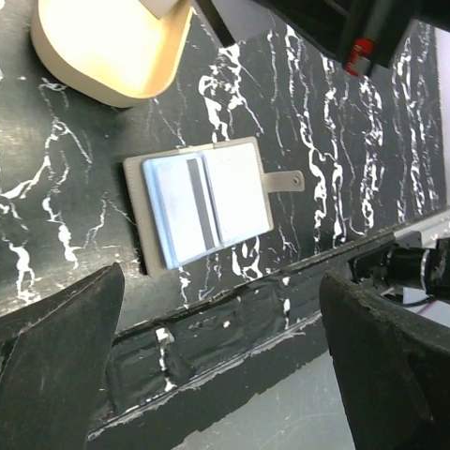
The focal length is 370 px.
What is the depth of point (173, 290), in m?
0.34
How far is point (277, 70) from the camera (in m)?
0.42
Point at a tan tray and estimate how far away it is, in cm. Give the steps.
Location: (109, 49)
Edge pixels: (37, 53), (181, 53)
Size in pixels = 181 − 37 = 144 px
Actual size ≈ 10.4 cm
Distance = focal length × actual size ÷ size in pixels = 370 × 10.4 ÷ 144 = 26.7 cm
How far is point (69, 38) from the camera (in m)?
0.27
